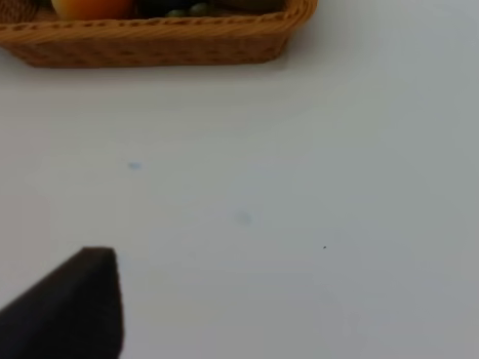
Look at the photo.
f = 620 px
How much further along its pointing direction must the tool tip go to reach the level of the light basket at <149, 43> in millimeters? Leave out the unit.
397
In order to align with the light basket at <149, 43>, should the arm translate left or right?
left
